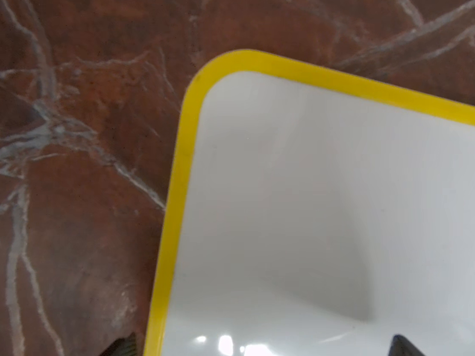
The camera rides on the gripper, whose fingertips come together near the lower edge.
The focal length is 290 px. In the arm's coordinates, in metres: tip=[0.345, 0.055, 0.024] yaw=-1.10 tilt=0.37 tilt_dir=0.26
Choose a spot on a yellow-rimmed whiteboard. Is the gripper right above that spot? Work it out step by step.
Yellow-rimmed whiteboard: pixel (373, 210)
Where the gripper would land: (253, 332)
Offset right in the picture ≈ 0.043 m
Offset up in the picture ≈ 0.042 m
Picture right, in the arm's axes = (cos(yaw), sin(yaw)) = (cos(-1.10), sin(-1.10)) = (0.454, -0.891)
Picture up, in the arm's axes = (-sin(yaw), cos(yaw)) = (0.891, 0.454)
Move = offset right × picture right + offset up × picture up = 0.043 × (0.454, -0.891) + 0.042 × (0.891, 0.454) = (0.057, -0.019) m
New position = tip + move = (0.345, 0.055) + (0.057, -0.019) = (0.402, 0.036) m
Distance to move = √(0.057² + (-0.019)²) = 0.060 m
Lined up (within 0.02 m)? 0.060 ≥ 0.02, so no
